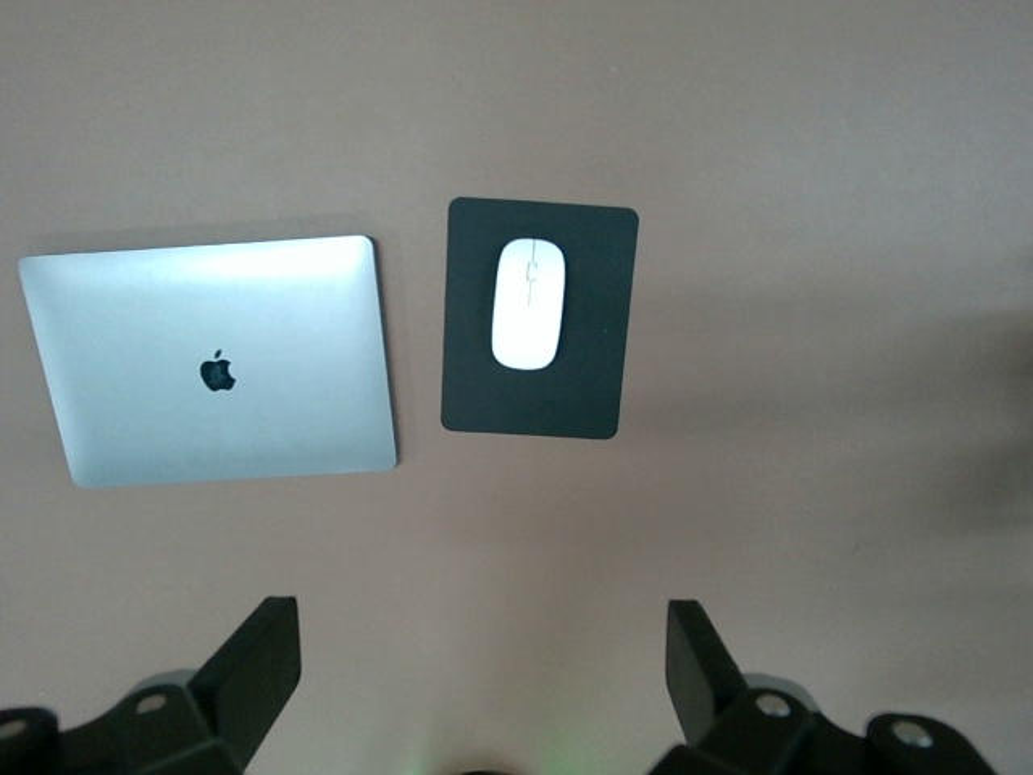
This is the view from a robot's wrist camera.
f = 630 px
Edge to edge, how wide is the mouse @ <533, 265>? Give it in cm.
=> 5.9 centimetres wide.
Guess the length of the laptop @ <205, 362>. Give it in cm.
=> Around 30.7 centimetres, longest side.
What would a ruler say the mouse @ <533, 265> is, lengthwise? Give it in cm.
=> around 11.0 centimetres
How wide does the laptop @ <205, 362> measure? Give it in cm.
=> My estimate is 21.4 centimetres.
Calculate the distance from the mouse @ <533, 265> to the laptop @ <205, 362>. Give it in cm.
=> The distance is about 30.5 centimetres.
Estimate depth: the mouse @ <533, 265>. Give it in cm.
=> It's roughly 52.8 centimetres from the lens.
